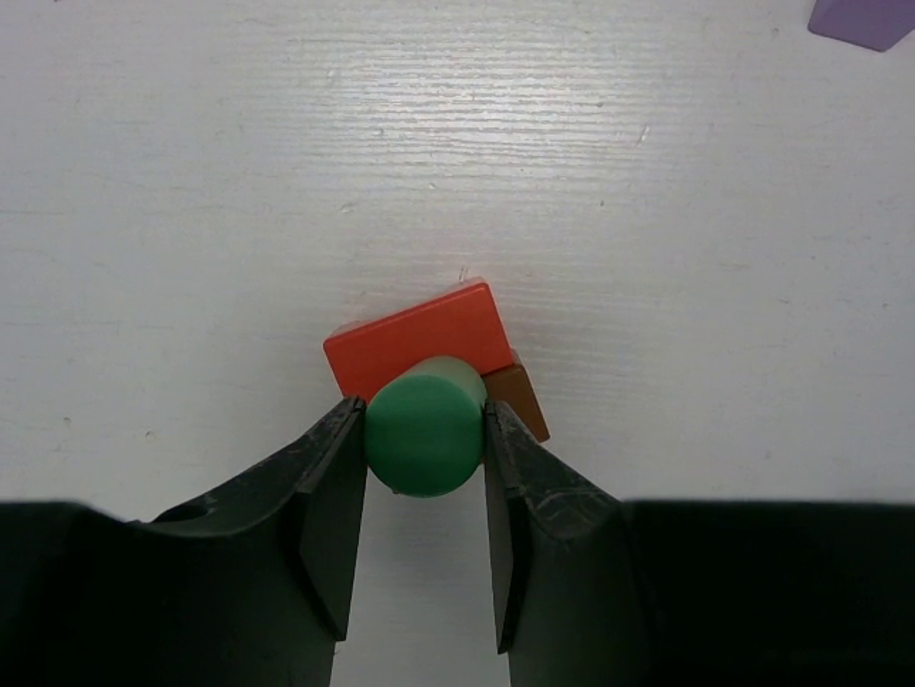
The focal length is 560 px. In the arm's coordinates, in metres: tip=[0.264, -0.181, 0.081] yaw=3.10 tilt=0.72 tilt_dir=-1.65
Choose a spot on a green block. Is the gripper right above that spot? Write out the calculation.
Green block: at (422, 417)
Spot straight below the gripper: (426, 412)
Offset right in the image ~ -0.001 m
Offset up in the image ~ 0.002 m
Image right, in the arm's axes = (cos(yaw), sin(yaw)) = (cos(3.10), sin(3.10)) = (-0.999, 0.042)
Image up, in the arm's axes = (-sin(yaw), cos(yaw)) = (-0.042, -0.999)
Move = offset right * image right + offset up * image up = -0.001 * (-0.999, 0.042) + 0.002 * (-0.042, -0.999) = (0.001, -0.002) m
New position = tip + move = (0.264, -0.181) + (0.001, -0.002) = (0.265, -0.183) m
Distance to move = sqrt(0.001**2 + (-0.002)**2) = 0.002 m
Lined up (within 0.02 m)? 0.002 < 0.02, so yes
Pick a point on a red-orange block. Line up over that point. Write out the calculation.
Red-orange block: at (421, 342)
Spot straight below the gripper: (426, 412)
Offset right in the image ~ -0.003 m
Offset up in the image ~ 0.013 m
Image right, in the arm's axes = (cos(yaw), sin(yaw)) = (cos(3.10), sin(3.10)) = (-0.999, 0.042)
Image up, in the arm's axes = (-sin(yaw), cos(yaw)) = (-0.042, -0.999)
Move = offset right * image right + offset up * image up = -0.003 * (-0.999, 0.042) + 0.013 * (-0.042, -0.999) = (0.002, -0.013) m
New position = tip + move = (0.264, -0.181) + (0.002, -0.013) = (0.266, -0.194) m
Distance to move = sqrt(0.002**2 + (-0.013)**2) = 0.013 m
Lined up to begin with (within 0.02 m)? 0.013 < 0.02, so yes
